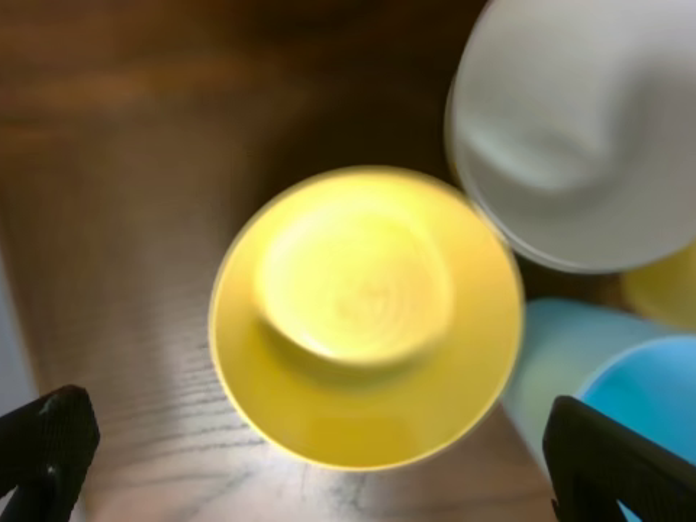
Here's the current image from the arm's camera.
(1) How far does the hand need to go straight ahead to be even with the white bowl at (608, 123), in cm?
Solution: 14.6 centimetres
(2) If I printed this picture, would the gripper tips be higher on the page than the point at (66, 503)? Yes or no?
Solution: Yes
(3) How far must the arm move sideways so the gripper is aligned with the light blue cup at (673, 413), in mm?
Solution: Right by 154 millimetres
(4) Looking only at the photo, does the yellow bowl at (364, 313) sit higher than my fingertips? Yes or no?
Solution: Yes
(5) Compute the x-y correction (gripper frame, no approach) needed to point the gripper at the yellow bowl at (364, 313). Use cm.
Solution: Right by 2.3 centimetres, down by 4.2 centimetres
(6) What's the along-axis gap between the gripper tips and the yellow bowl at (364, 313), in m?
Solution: 0.115 metres
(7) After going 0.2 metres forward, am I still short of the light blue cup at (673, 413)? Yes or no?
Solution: No
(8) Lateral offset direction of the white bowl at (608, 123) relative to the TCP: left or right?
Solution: Right
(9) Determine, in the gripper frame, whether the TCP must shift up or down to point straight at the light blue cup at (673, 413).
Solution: Down
